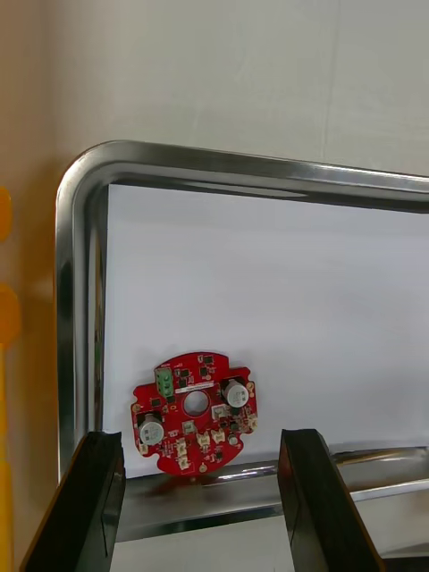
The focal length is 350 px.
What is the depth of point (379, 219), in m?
0.266
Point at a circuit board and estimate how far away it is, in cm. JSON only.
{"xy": [198, 412], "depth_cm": 25.5}
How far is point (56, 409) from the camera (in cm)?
21.0
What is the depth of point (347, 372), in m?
0.290
